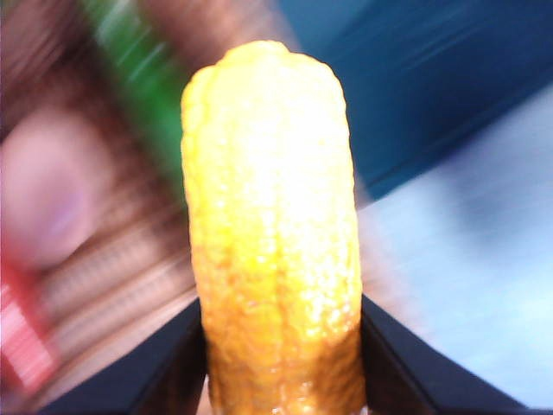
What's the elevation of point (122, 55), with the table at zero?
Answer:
approximately 25mm
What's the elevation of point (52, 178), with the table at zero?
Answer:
approximately 34mm
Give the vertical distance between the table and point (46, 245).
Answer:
approximately 24mm
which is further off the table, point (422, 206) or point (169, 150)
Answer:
point (169, 150)
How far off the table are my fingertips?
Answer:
approximately 108mm
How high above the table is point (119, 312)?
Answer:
approximately 0mm
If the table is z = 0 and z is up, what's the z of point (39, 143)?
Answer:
approximately 35mm
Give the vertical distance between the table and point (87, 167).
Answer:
approximately 27mm
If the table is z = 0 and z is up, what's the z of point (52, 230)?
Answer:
approximately 27mm
